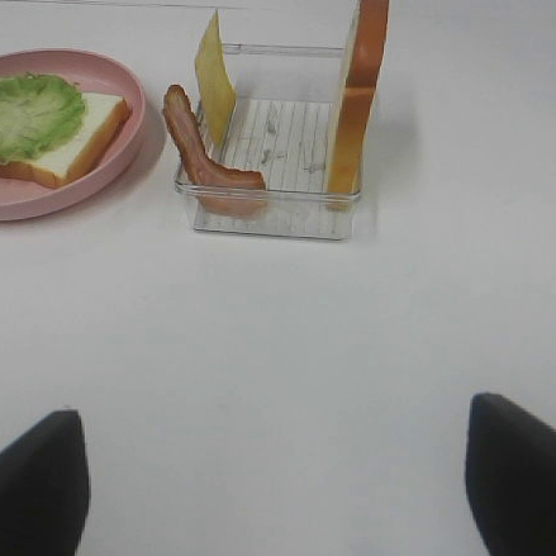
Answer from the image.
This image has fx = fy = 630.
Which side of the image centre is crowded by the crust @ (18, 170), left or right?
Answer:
left
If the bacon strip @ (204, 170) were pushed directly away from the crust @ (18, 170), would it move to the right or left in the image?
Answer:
right
